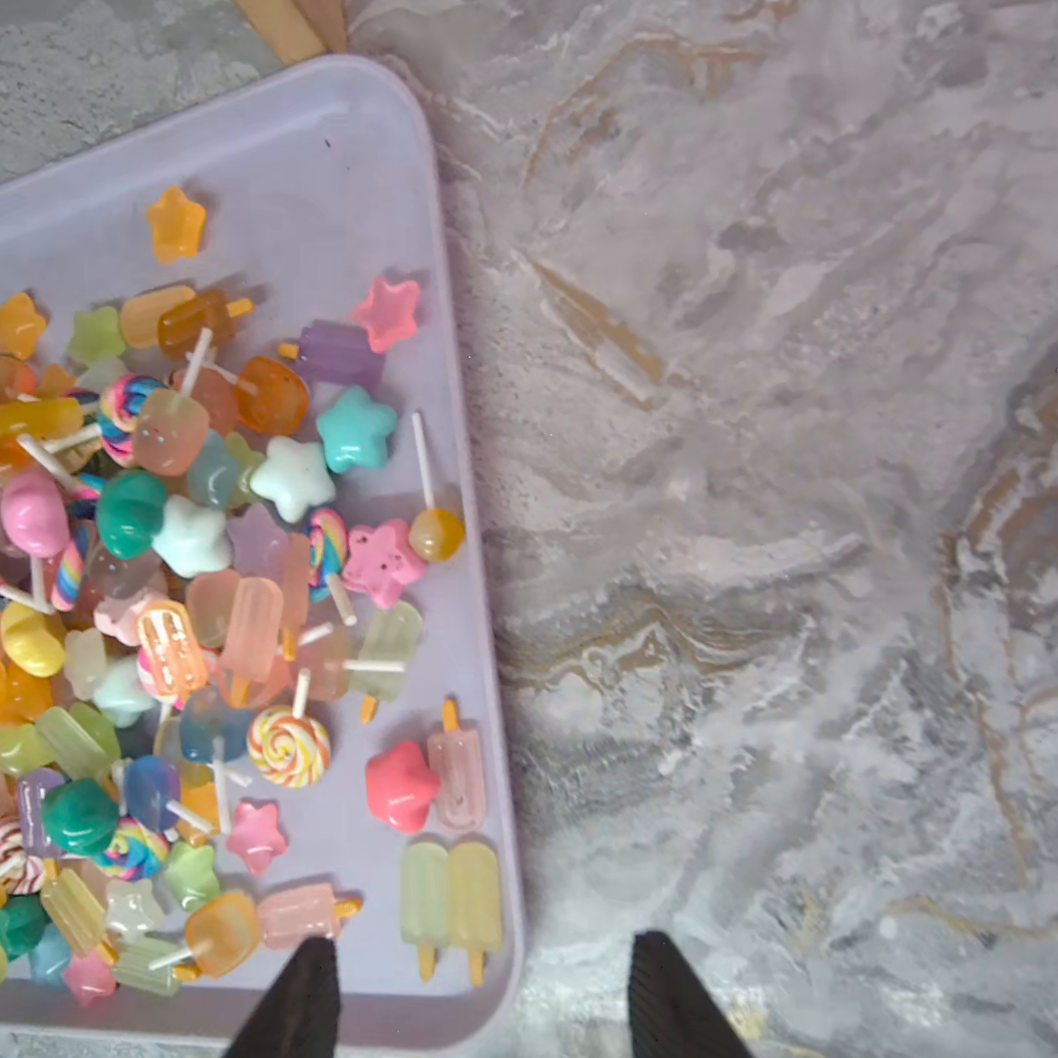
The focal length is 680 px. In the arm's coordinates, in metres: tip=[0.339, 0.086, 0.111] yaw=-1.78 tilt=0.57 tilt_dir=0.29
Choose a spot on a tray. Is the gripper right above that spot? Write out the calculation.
Tray: pixel (304, 156)
Where the gripper would land: (580, 794)
Error right in the picture ≈ -0.085 m
Error up in the picture ≈ 0.180 m
Picture right, in the arm's axes = (cos(yaw), sin(yaw)) = (cos(-1.78), sin(-1.78)) = (-0.208, -0.978)
Picture up, in the arm's axes = (-sin(yaw), cos(yaw)) = (0.978, -0.208)
Move = error right * picture right + error up * picture up = -0.085 * (-0.208, -0.978) + 0.180 * (0.978, -0.208) = (0.194, 0.046) m
Goal = tip + move = (0.339, 0.086) + (0.194, 0.046) = (0.533, 0.132) m
Distance to move = sqrt(0.194^2 + 0.046^2) = 0.199 m
Lined up (within 0.02 m)? 0.199 >= 0.02, so no
